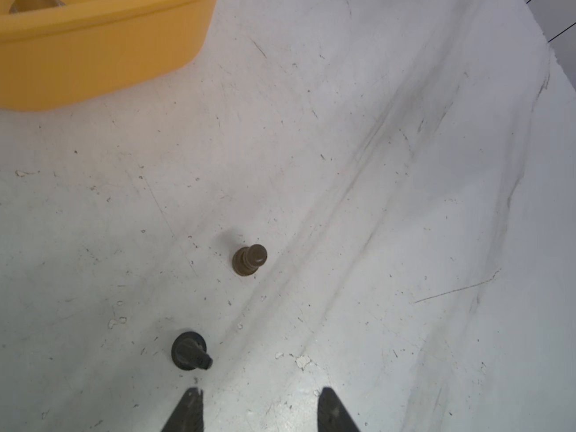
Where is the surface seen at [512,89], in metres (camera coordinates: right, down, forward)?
(0.225, -0.120, 0.341)

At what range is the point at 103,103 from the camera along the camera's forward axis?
159mm

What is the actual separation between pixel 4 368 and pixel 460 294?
281 mm

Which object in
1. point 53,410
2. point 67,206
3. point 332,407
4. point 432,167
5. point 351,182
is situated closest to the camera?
point 332,407

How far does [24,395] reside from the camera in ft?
0.37

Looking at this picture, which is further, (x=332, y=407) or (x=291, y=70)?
(x=291, y=70)

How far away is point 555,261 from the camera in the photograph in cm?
30.0

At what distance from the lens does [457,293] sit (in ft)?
0.78

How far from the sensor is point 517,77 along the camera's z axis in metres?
0.35

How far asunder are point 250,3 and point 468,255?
24.4cm

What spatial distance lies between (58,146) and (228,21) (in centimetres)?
13.7

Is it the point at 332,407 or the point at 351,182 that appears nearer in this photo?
the point at 332,407

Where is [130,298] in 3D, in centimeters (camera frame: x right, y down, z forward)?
(-8.0, 3.9, 14.1)

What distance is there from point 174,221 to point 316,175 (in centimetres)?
10.0

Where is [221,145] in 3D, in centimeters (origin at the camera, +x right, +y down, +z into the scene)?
(-4.2, -4.1, 18.5)

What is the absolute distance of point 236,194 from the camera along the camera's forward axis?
0.593ft

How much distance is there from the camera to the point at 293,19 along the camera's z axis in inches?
9.30

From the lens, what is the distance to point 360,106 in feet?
0.80

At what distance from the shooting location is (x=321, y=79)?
233mm

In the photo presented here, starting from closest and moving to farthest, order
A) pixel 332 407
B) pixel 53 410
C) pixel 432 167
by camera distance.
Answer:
pixel 332 407
pixel 53 410
pixel 432 167

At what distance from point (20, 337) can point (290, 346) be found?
0.439 ft

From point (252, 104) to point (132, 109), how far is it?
7.5 centimetres

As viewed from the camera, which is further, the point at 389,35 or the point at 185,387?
the point at 389,35
